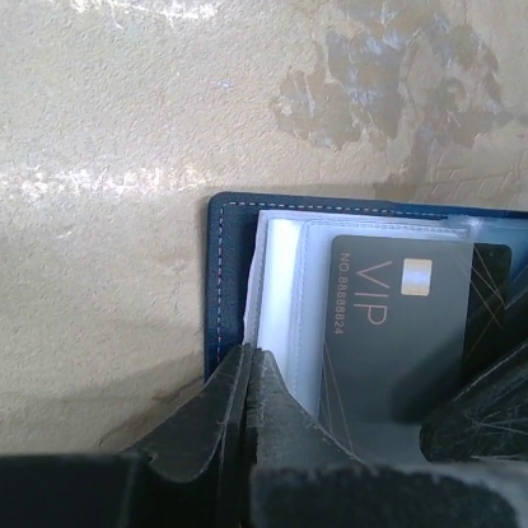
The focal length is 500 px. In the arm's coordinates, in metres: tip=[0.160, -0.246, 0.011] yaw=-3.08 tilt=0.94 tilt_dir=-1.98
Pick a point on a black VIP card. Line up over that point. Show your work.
Black VIP card: at (415, 307)
Spot straight below the gripper: (239, 357)
Gap right in the picture ≈ 0.044 m
Gap up in the picture ≈ 0.016 m
Picture right, in the arm's axes = (cos(yaw), sin(yaw)) = (cos(-3.08), sin(-3.08)) = (-0.998, -0.062)
Picture up, in the arm's axes = (-sin(yaw), cos(yaw)) = (0.062, -0.998)
Move = gap right * picture right + gap up * picture up = 0.044 * (-0.998, -0.062) + 0.016 * (0.062, -0.998) = (-0.043, -0.019) m
Goal = tip + move = (0.160, -0.246) + (-0.043, -0.019) = (0.117, -0.265) m
Length of the move = sqrt((-0.043)^2 + (-0.019)^2) = 0.047 m
Lined up already (within 0.02 m)? 0.047 >= 0.02, so no
